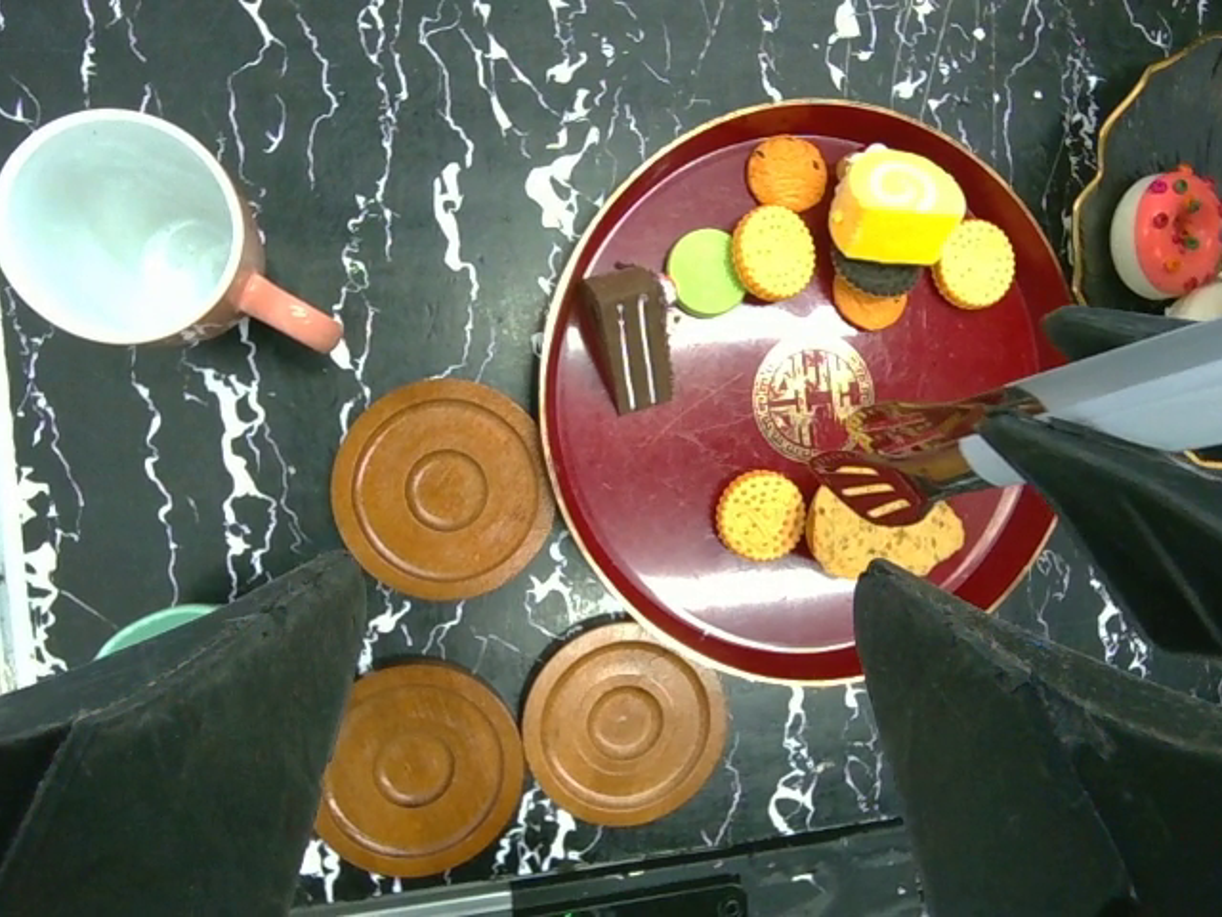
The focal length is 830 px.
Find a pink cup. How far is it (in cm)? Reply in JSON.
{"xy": [121, 226], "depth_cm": 34.6}
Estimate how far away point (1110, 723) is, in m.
0.07
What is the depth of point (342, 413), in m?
0.41
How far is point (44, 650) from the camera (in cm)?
38.6
